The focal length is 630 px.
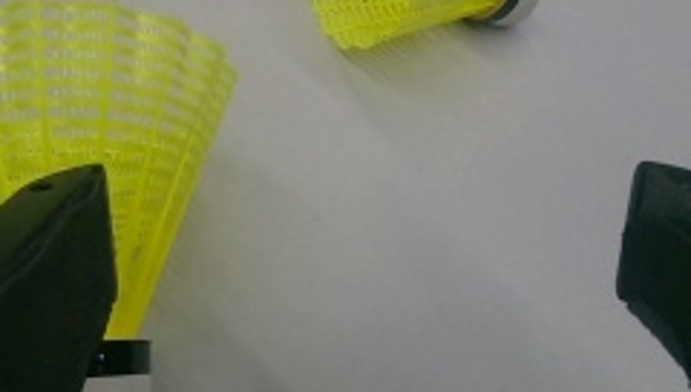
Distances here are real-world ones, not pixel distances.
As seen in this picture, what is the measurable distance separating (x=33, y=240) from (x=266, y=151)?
10.8 centimetres

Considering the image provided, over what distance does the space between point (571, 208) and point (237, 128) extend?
0.345 ft

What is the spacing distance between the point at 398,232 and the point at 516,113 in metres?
0.071

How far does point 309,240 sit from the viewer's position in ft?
0.536

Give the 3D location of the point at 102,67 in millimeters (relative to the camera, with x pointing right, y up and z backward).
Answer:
(-43, 23, -107)

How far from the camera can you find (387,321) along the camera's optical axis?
158 millimetres

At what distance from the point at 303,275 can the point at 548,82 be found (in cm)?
12.6

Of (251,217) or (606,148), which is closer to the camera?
(251,217)

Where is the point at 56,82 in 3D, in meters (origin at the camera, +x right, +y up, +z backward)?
(-0.051, 0.020, -0.106)

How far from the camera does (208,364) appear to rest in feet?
0.457

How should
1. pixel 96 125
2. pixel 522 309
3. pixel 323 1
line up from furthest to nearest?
pixel 323 1 > pixel 522 309 > pixel 96 125

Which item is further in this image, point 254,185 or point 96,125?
point 254,185

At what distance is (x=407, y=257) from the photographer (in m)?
0.169

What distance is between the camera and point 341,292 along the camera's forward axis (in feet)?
0.520

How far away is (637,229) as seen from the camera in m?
0.093

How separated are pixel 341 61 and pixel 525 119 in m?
0.065

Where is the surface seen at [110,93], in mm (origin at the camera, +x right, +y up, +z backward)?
(-42, 18, -109)

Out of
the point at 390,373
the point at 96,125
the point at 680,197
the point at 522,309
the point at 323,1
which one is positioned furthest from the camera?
the point at 323,1

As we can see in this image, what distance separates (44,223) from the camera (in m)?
0.073

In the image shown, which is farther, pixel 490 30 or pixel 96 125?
pixel 490 30

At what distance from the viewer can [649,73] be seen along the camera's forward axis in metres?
0.251

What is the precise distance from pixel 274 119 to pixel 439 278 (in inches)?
2.53

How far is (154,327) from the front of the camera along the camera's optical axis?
140mm
